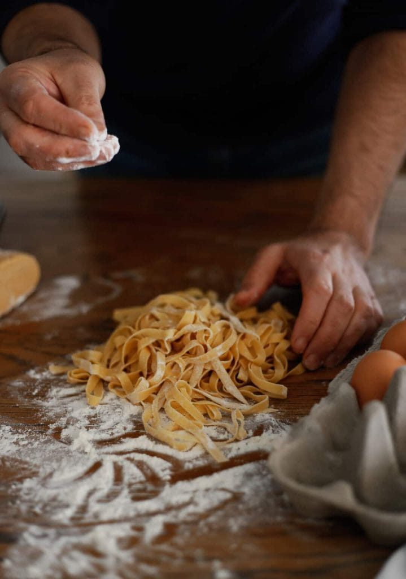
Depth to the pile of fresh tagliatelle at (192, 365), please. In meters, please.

Its depth is about 0.958 m.

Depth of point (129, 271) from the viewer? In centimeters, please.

Point (129, 271) sits about 121.9 cm away.

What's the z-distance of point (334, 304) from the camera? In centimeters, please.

It's about 98.8 cm away.

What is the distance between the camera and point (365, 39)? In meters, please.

About 1.167 m.

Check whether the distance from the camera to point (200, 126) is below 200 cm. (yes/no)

Yes

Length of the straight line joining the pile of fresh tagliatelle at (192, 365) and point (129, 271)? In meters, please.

It's about 0.294 m.

